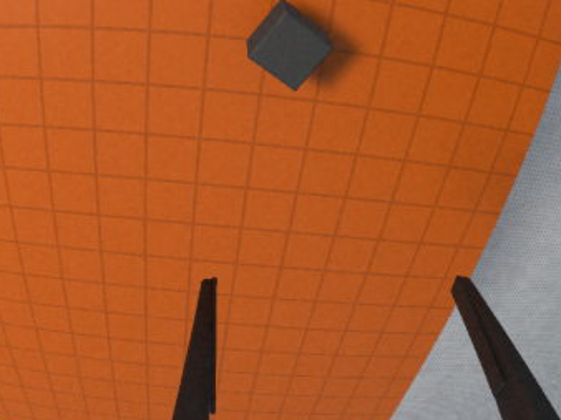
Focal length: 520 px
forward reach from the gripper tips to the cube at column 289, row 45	180 millimeters
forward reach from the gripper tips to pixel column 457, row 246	212 millimeters
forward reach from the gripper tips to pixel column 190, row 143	218 millimeters
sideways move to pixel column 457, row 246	right by 164 millimeters
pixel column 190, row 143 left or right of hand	left
